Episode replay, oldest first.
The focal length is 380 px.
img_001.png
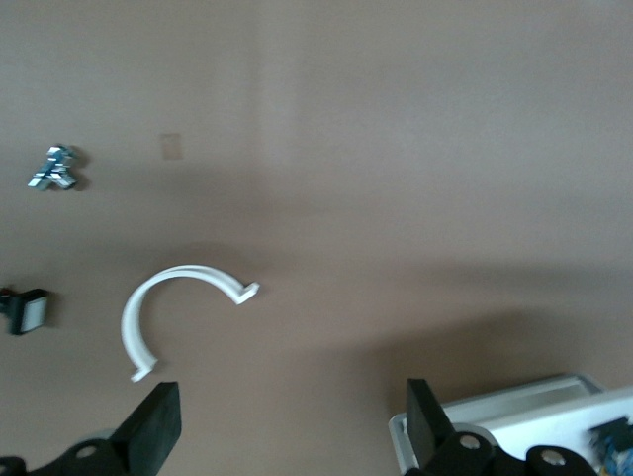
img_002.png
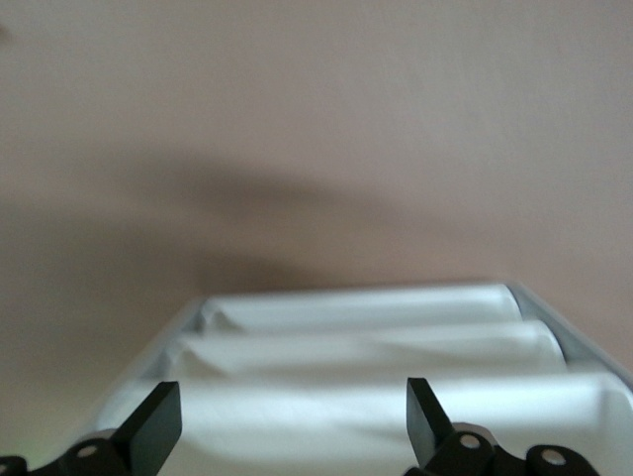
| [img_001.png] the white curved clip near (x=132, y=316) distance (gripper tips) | 38.2 cm |
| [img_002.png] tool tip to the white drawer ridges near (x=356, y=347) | 10.1 cm |
